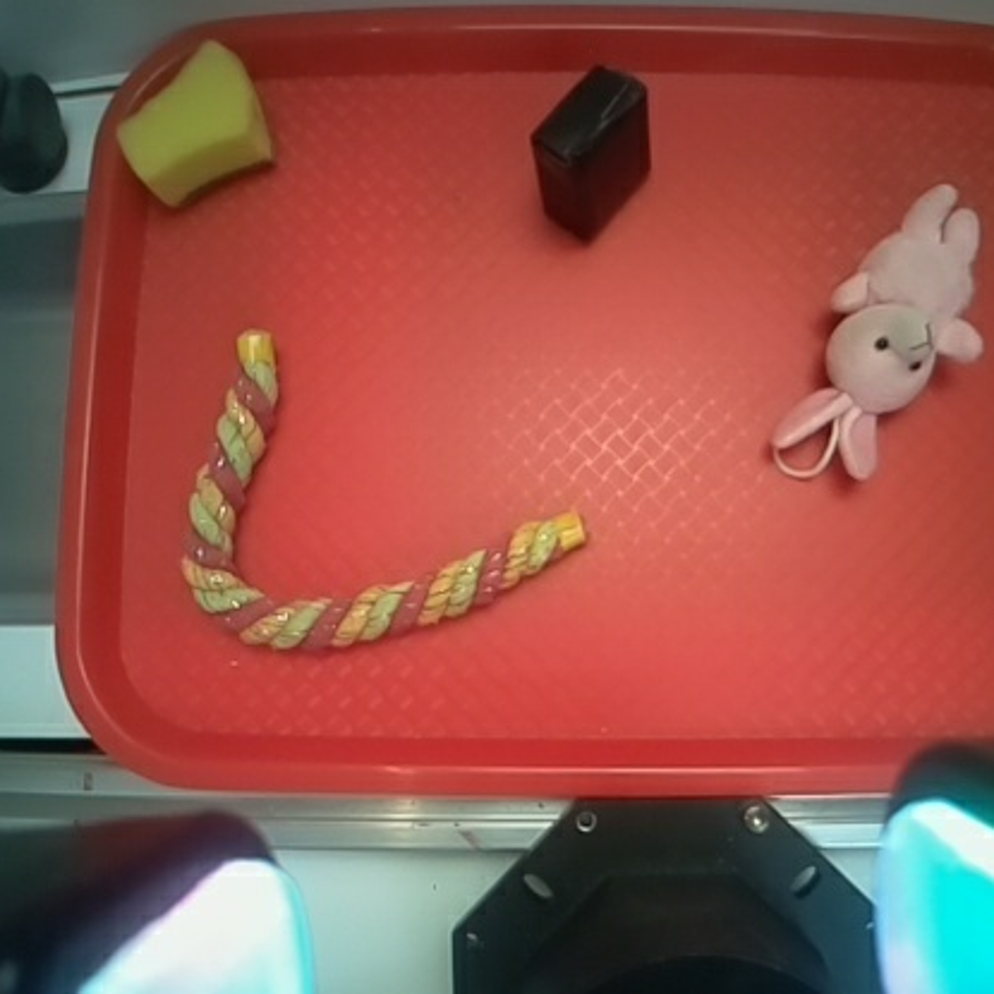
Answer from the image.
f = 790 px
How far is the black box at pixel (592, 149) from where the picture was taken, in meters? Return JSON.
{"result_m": 0.254}
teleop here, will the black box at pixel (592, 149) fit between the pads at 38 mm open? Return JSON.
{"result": false}
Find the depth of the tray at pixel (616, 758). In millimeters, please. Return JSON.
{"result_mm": 275}
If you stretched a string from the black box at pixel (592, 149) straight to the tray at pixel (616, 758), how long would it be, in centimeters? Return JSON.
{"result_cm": 20.4}
